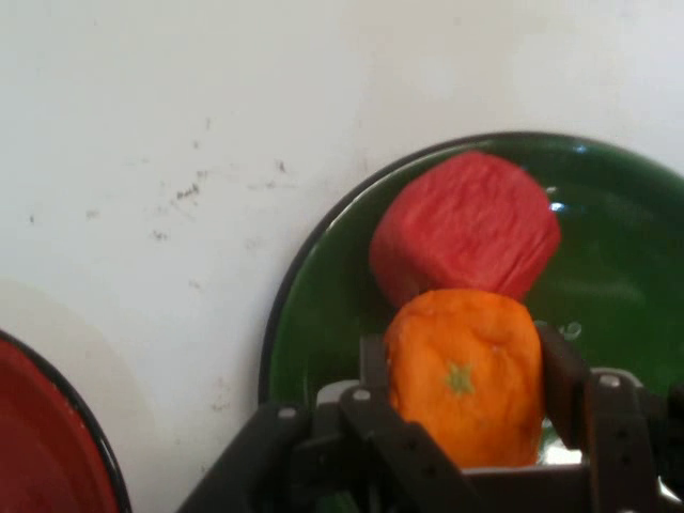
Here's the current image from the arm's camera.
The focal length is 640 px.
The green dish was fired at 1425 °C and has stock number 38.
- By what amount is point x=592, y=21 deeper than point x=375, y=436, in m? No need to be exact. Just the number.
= 0.25
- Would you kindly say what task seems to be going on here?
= A gripper seems to be picking up or putting down an orange fruit-like object at a green dish.
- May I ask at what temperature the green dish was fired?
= 1425 °C
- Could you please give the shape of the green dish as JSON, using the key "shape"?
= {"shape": "round"}
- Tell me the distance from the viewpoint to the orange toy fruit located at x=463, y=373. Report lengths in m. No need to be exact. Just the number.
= 0.16
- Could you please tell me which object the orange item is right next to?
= The orange item is right next to a red, lumpy, block-like object.
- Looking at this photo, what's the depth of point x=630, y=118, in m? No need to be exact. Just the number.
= 0.34
